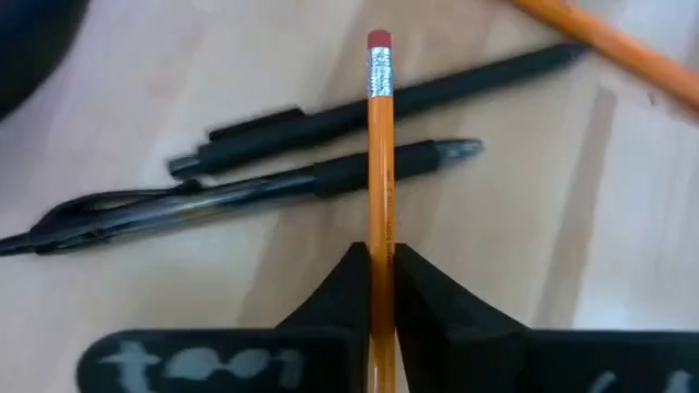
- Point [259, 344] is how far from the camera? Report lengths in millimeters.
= 35
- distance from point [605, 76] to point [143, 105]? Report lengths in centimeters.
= 15.5
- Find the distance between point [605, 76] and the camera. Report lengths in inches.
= 4.9
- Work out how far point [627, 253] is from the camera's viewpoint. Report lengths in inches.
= 4.7
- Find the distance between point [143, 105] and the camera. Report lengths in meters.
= 0.109
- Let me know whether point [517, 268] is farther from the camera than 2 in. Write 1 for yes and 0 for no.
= 1
